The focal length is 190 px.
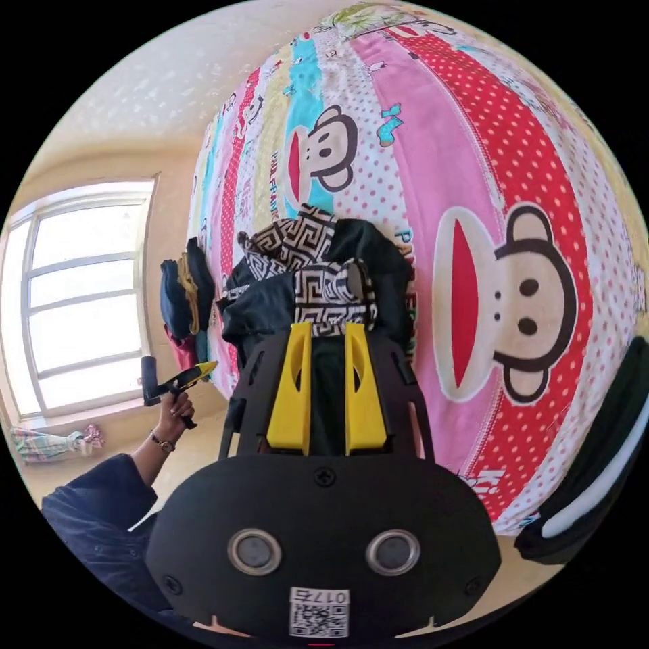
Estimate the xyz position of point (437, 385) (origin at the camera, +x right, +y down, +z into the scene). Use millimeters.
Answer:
(129, 62, 185)

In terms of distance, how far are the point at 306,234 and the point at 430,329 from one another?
215 mm

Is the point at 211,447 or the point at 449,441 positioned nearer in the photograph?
the point at 449,441

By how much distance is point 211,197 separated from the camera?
55.8 cm

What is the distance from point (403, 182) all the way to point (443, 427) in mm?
295

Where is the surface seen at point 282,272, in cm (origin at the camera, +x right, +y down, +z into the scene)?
(-6.9, -9.8, 31.2)

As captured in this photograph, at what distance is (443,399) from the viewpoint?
0.181 m

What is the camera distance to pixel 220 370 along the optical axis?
0.630 metres

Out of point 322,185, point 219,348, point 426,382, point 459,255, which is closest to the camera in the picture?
point 459,255

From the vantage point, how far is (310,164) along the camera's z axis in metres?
0.249

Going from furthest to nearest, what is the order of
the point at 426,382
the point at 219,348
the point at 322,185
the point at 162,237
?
the point at 162,237 > the point at 219,348 > the point at 322,185 > the point at 426,382

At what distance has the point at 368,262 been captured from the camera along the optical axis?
0.711ft

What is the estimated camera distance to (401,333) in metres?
0.191

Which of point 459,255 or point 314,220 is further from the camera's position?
point 314,220

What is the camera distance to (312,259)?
278 mm

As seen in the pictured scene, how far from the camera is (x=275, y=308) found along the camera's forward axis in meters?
0.318

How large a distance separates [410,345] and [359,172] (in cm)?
24.3

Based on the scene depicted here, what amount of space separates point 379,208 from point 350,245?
62mm

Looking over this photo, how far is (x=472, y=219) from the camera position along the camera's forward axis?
0.135 m

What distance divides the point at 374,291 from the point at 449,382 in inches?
5.17

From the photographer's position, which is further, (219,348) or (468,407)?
(219,348)

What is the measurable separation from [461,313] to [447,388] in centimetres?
8.3

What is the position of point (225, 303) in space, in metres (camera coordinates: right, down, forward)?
(-0.255, -0.070, 0.459)
